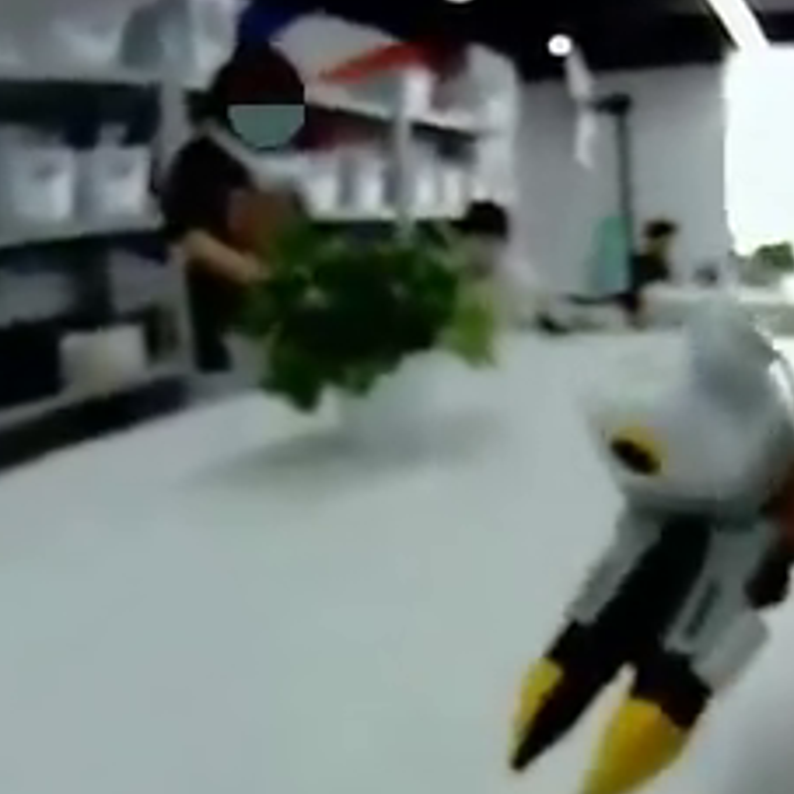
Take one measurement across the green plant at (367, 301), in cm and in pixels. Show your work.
True span ≈ 28.2 cm
Edge pixels: (250, 332), (463, 276)
Span in the image = √((463 - 250)² + (332 - 276)²) = 220 px
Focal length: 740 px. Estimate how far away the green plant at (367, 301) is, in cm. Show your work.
Distance from the camera = focal length × true span / span in the image = 740 × 28.2 / 220 = 94.9 cm
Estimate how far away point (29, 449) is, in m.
2.499
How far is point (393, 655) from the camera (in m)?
0.497
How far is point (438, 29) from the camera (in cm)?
406.0
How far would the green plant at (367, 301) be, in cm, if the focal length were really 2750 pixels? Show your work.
Distance from the camera = focal length × true span / span in the image = 2750 × 28.2 / 220 = 352.5 cm
